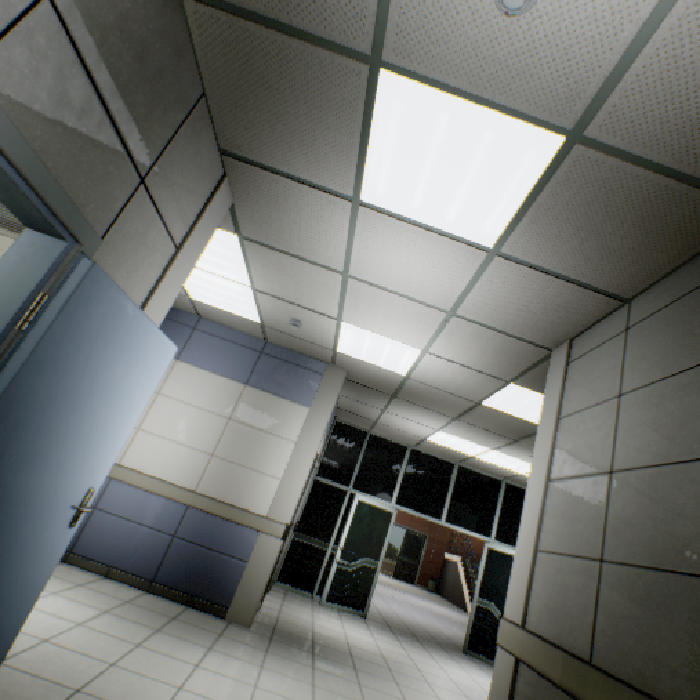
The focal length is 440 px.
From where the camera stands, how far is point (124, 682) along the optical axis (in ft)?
10.1

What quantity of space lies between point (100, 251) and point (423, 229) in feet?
6.30

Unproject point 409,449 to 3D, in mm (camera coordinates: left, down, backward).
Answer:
(-1299, 2095, -9352)

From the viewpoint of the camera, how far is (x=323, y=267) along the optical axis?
3973 mm

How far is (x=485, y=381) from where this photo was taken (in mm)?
4984

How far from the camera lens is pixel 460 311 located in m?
3.79

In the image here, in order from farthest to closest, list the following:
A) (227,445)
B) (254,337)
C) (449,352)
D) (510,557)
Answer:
(510,557)
(254,337)
(227,445)
(449,352)

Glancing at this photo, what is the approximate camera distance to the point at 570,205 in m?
2.36

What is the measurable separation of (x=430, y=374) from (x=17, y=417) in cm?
415

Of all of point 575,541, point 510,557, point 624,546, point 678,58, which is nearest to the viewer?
point 678,58

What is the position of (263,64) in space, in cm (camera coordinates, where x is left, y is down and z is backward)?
(44, -148, -229)

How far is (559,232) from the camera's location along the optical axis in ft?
8.42

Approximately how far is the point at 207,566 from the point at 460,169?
17.0 ft

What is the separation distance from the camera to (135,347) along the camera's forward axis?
266 cm

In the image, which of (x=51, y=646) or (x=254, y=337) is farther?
(x=254, y=337)

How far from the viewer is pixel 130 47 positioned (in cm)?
199

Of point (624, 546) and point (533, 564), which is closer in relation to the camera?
point (624, 546)

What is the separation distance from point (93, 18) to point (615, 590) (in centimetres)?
342

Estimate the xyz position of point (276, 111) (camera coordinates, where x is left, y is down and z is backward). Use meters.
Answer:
(0.41, -1.37, -2.54)

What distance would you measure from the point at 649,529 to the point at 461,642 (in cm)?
893

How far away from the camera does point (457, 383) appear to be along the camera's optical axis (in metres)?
5.31

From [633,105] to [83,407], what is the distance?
9.75ft
